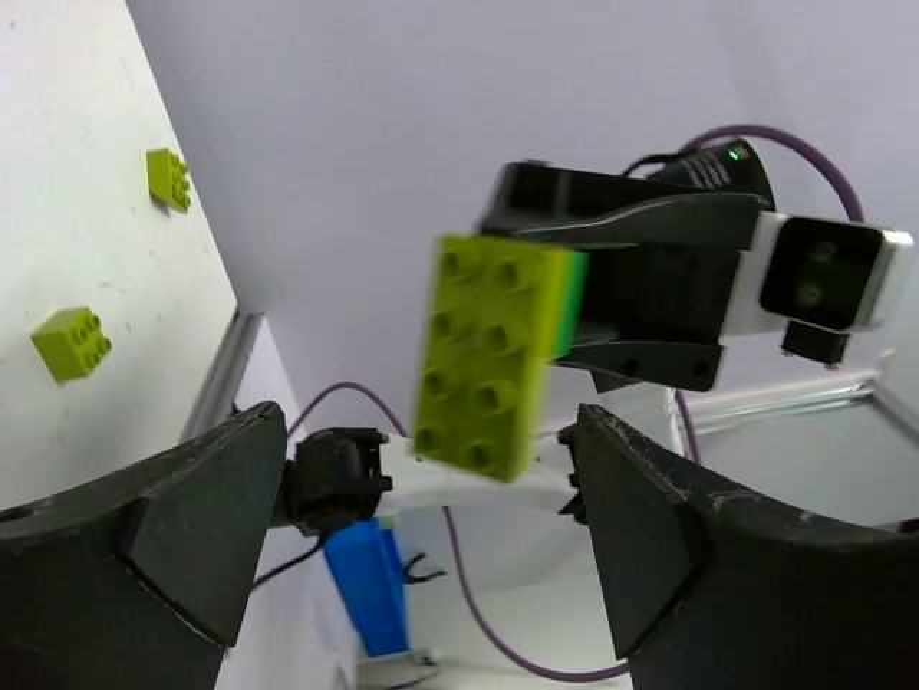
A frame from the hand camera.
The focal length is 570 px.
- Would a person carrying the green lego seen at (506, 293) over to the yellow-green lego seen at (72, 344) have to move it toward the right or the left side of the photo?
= left
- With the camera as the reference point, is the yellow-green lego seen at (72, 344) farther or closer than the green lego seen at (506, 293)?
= farther
